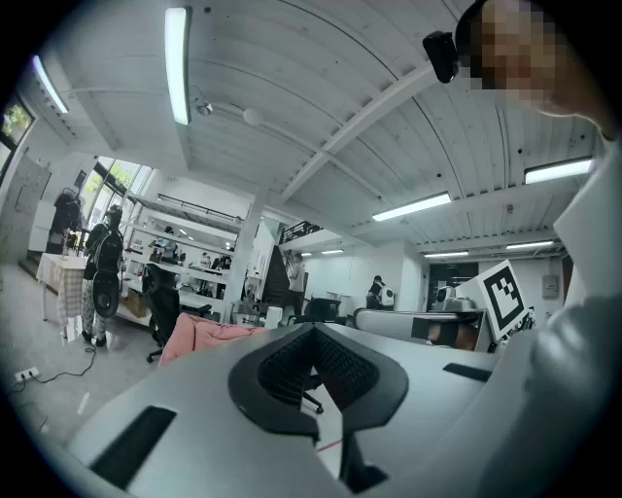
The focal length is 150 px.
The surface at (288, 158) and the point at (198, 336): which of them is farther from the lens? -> The surface at (288, 158).
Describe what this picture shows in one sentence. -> A wide-angle view from a gripper shows a bright workshop-like room with shelves, chairs and a few people, with a person whose face is blurred close by on the right.
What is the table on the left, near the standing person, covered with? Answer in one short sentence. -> There is a checked cloth on the table.
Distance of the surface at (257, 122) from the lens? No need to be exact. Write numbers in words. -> One hundred thirteen centimetres.
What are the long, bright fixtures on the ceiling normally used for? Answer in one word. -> Lighting
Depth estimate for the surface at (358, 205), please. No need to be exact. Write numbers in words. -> Two hundred ninety centimetres.
